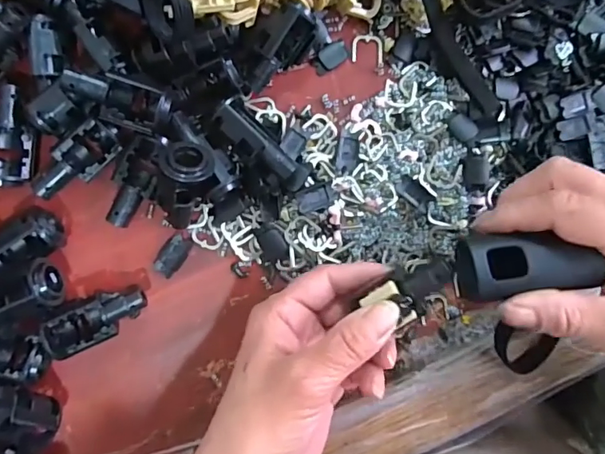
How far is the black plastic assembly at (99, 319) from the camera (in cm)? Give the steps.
Edge pixels: (41, 342), (146, 296)
Real size: about 6.3 cm
Size in the image = sqrt((146 - 41)^2 + (342 - 296)^2) = 115 px
Focal length: about 480 px
Distance from the camera = focal length * real size / size in the image = 480 * 6.3 / 115 = 26.3 cm
